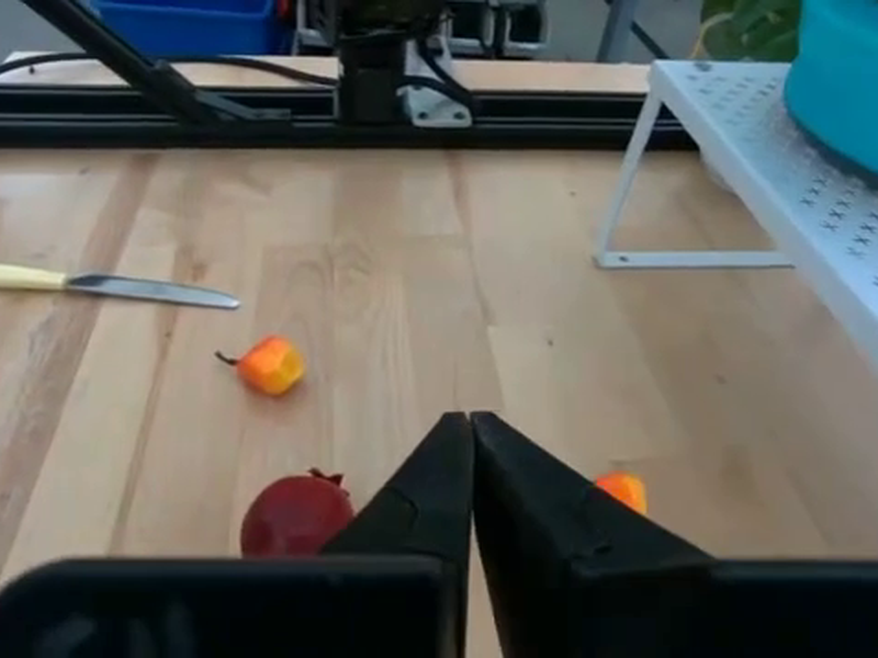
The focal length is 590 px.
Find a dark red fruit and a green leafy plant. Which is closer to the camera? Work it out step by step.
Dark red fruit: pixel (302, 511), depth ≈ 23.6 cm
Green leafy plant: pixel (750, 34), depth ≈ 36.4 cm
Comparison: 23.6 < 36.4
Closer to the camera: dark red fruit
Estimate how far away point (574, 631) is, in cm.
5.6
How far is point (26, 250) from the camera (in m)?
0.396
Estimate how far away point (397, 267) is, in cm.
40.3
